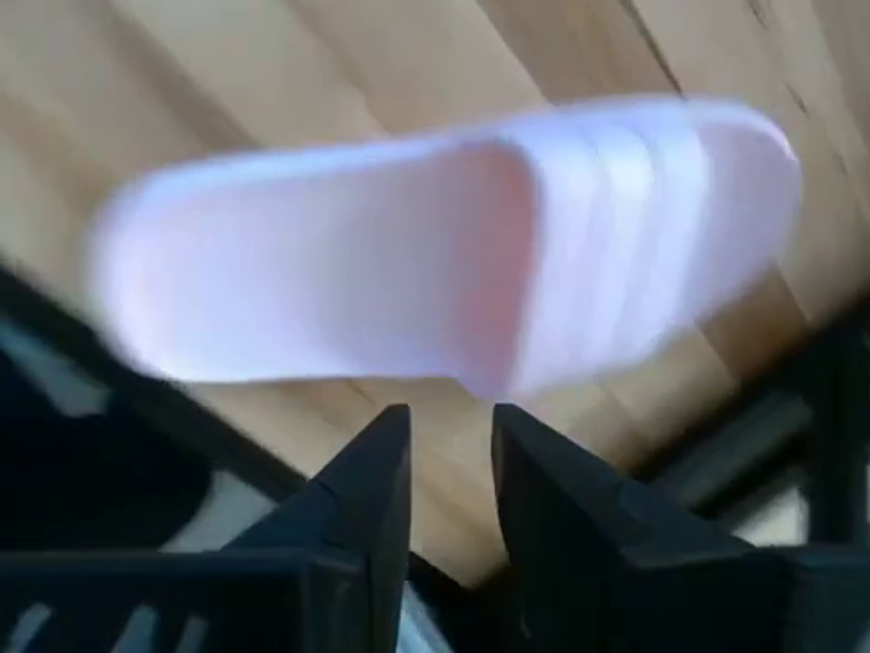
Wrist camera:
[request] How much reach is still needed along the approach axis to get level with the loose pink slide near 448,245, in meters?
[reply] Something like 0.108 m.
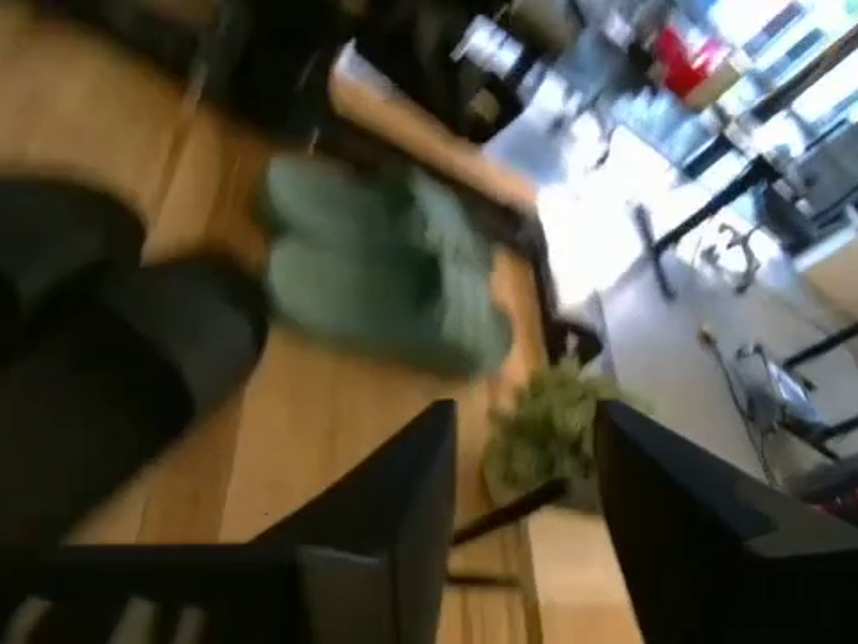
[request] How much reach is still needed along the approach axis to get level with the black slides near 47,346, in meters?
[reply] Something like 0.194 m.
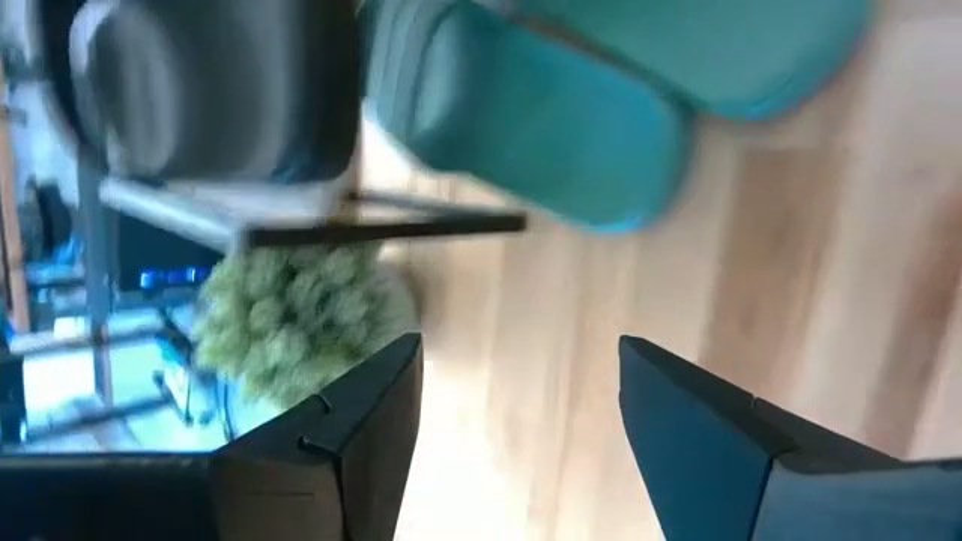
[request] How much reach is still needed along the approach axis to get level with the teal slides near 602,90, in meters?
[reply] Something like 0.181 m.
